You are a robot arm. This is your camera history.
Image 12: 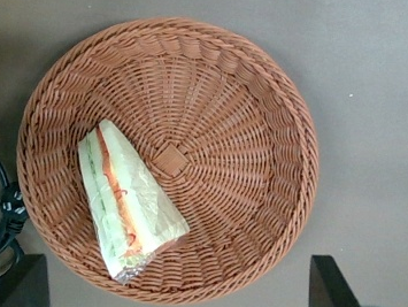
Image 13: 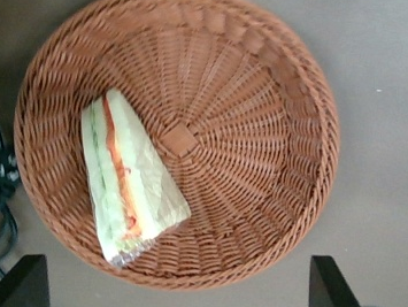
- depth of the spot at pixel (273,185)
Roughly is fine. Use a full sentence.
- The camera is separated from the spot at pixel (273,185) by 456 millimetres.
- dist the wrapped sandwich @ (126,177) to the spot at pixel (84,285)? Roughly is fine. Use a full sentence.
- Measured point to point, the wrapped sandwich @ (126,177) and the spot at pixel (84,285) are 214 millimetres apart.
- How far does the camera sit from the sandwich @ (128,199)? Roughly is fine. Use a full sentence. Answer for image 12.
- The camera sees the sandwich @ (128,199) at a depth of 407 millimetres.
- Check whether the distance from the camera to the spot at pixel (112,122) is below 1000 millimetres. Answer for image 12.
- Yes.
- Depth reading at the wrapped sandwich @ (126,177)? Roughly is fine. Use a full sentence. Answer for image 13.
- The photo places the wrapped sandwich @ (126,177) at a depth of 376 millimetres.
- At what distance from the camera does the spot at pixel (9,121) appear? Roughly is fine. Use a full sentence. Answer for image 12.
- Along the camera's viewing axis, the spot at pixel (9,121) is 482 millimetres out.
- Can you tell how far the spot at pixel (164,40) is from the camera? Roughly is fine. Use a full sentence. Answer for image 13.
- The spot at pixel (164,40) is at a depth of 409 millimetres.
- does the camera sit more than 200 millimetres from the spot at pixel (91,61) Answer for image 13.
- Yes.
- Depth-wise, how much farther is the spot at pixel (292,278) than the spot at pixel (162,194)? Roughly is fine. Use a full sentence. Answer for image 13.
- Subtracting the depth of the spot at pixel (162,194) from that of the spot at pixel (292,278) gives 110 millimetres.
